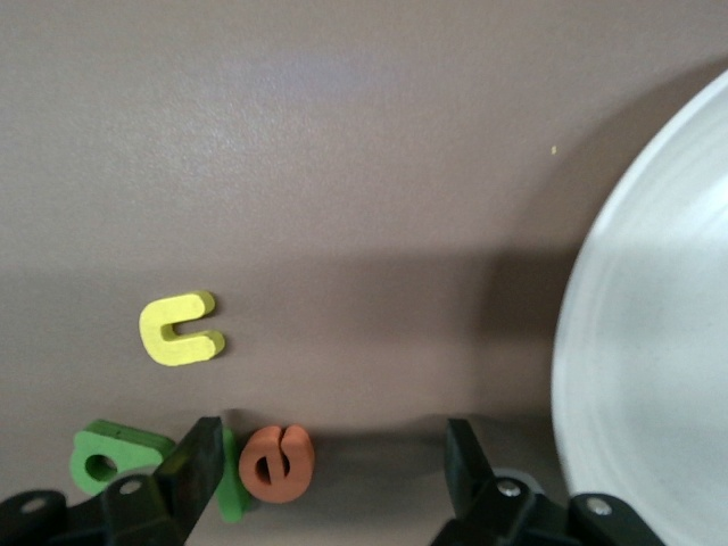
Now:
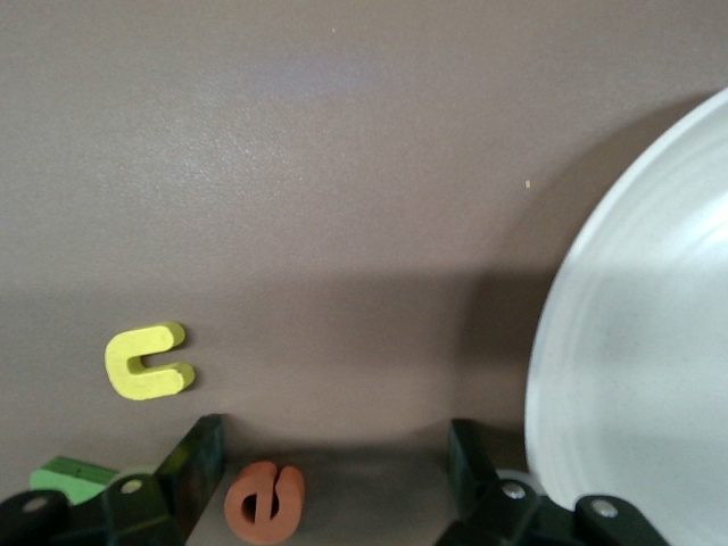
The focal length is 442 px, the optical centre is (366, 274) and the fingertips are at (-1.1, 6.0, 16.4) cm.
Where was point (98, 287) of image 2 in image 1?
[130, 257]
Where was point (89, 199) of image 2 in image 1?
[119, 171]
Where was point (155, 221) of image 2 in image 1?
[183, 191]
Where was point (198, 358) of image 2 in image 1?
[228, 326]
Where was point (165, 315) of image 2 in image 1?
[195, 284]
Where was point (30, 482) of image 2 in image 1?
[74, 443]
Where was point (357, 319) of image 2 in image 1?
[378, 292]
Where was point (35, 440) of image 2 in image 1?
[76, 405]
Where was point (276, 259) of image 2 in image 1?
[303, 228]
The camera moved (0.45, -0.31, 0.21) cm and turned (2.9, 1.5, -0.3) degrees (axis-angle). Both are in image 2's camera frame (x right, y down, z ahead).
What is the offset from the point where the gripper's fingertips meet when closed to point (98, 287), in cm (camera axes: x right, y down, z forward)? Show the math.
In image 1: (130, 257)
Lens distortion: small
Corrected for the turn = (130, 257) rotated by (-2.9, -1.5, 0.3) degrees = (115, 278)
Parallax in x = 115 - 98 = 17 px
Pixels from centre = 115 - 366 = -251 px
Depth = (focal length * move right - pixels from centre * move ahead) / parallax = (442 * 0.45 - (-251) * 0.21) / 17 = (198.9 - (-52.71)) / 17 = 251.61 / 17 = 14.8 cm
Right of the camera = (x - centre x) * depth / focal length = (98 - 366) * 14.8 / 442 = -9.0 cm
Down from the camera = (y - centre y) * depth / focal length = (287 - 274) * 14.8 / 442 = 0.4 cm
From the fingertips = (right, down, depth) - fingertips = (-9.0, 0.4, 14.8) - (-1.1, 6.0, 16.4) = (-7.9, -5.6, -1.6) cm
Between the fingers? no
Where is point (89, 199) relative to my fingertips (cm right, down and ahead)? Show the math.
In image 1: (119, 171)
Lens distortion: small
Corrected for the turn = (119, 171) rotated by (-2.9, -1.5, 0.3) degrees = (107, 192)
Parallax in x = 107 - 89 = 18 px
Pixels from centre = 107 - 366 = -259 px
Depth = (focal length * move right - pixels from centre * move ahead) / parallax = (442 * 0.45 - (-259) * 0.21) / 18 = (198.9 - (-54.39)) / 18 = 253.29 / 18 = 14.1 cm
Right of the camera: about -9.0 cm
Down from the camera: about -2.4 cm
From the fingertips = (right, down, depth) - fingertips = (-9.0, -2.4, 14.1) - (-1.1, 6.0, 16.4) = (-7.9, -8.4, -2.3) cm
Between the fingers? no
